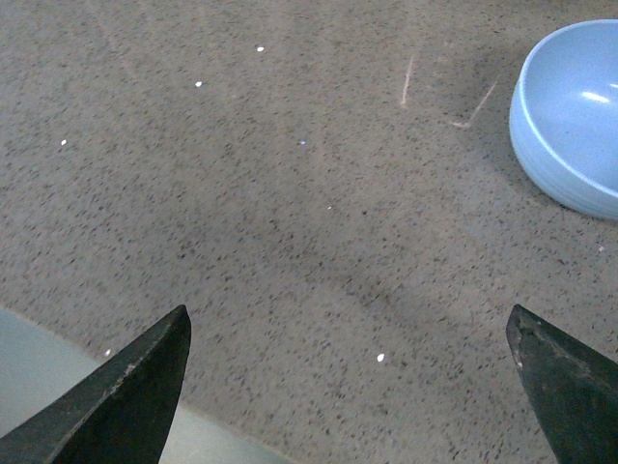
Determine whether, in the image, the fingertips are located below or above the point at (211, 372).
The fingertips appear above the point at (211, 372) in the image.
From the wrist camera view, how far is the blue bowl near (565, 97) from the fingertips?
The blue bowl near (565, 97) is 29 centimeters away.
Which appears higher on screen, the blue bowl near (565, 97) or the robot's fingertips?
In the photo, the blue bowl near (565, 97) appears higher than the robot's fingertips.
